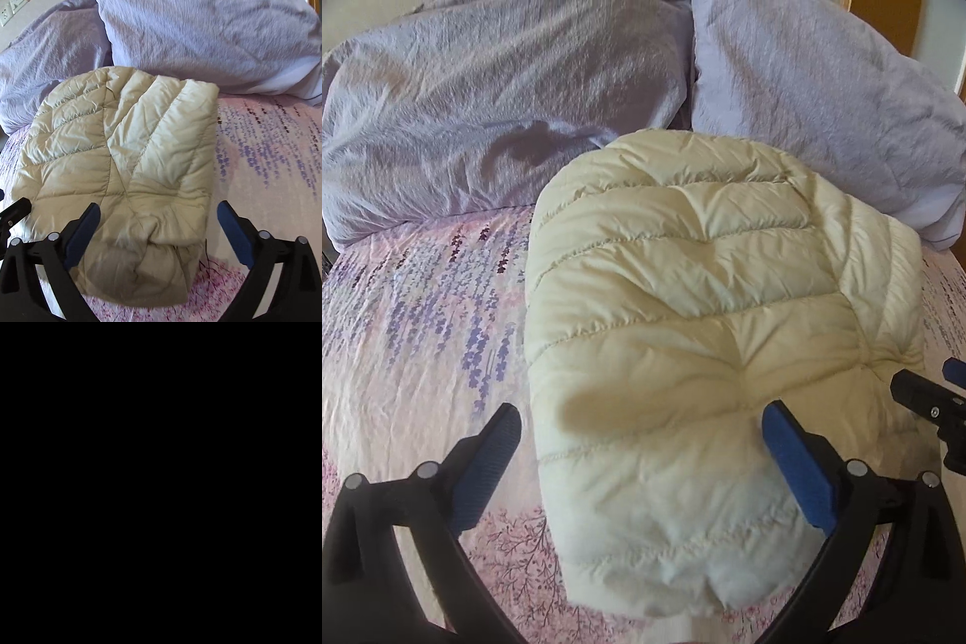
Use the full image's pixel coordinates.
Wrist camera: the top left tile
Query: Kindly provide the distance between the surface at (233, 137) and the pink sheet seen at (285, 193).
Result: about 13.0 cm
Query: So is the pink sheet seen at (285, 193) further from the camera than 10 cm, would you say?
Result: yes
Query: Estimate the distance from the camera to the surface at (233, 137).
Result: about 24.3 cm
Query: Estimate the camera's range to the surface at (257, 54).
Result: about 20.5 cm
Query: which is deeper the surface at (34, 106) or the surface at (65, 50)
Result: the surface at (34, 106)
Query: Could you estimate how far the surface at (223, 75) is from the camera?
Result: about 25.7 cm
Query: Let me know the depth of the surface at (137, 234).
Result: about 10.4 cm
